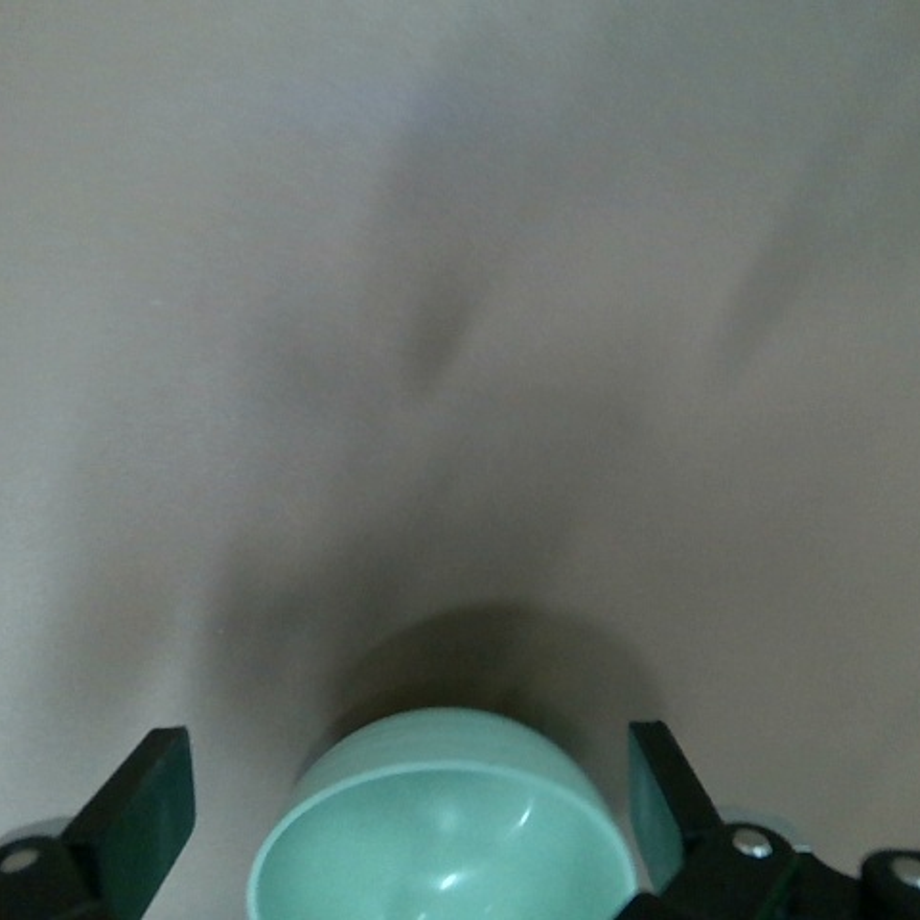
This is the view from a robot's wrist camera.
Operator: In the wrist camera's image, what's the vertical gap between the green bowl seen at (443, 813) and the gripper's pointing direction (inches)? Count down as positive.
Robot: +3.9
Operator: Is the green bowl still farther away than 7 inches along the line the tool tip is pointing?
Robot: No
